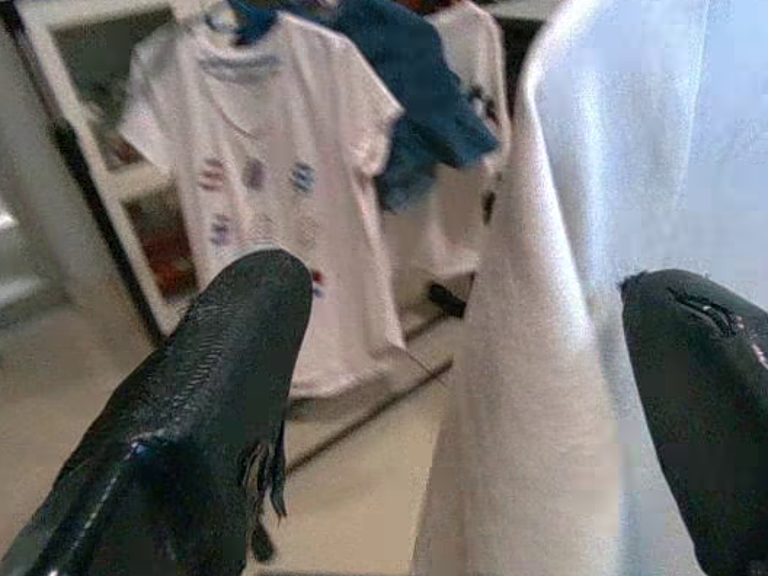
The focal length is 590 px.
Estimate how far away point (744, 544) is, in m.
0.068
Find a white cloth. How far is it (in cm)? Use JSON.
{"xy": [271, 131], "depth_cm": 91.9}
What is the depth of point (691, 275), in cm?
9.2
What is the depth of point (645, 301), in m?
0.091
